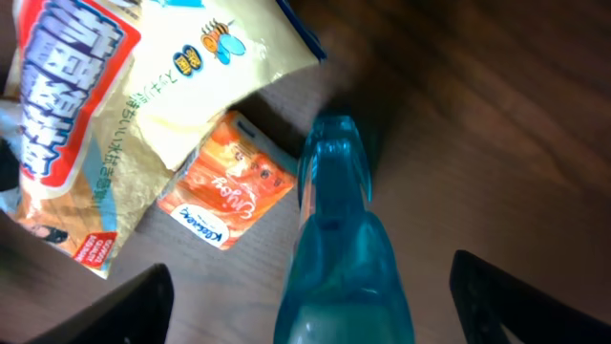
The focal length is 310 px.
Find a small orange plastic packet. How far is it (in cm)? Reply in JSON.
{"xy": [234, 178], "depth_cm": 17.4}
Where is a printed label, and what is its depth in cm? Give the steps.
Location: (189, 214)
Opposite edges: (179, 205), (225, 240)
Size in pixels = sqrt((225 - 179)**2 + (240 - 205)**2) = 58 px
True size ~ 3.5 cm
Distance from the camera = focal length * true size / size in pixels = 310 * 3.5 / 58 = 18.7 cm
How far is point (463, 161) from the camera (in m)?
0.193
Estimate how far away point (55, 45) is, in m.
0.121
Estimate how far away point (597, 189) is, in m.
0.197
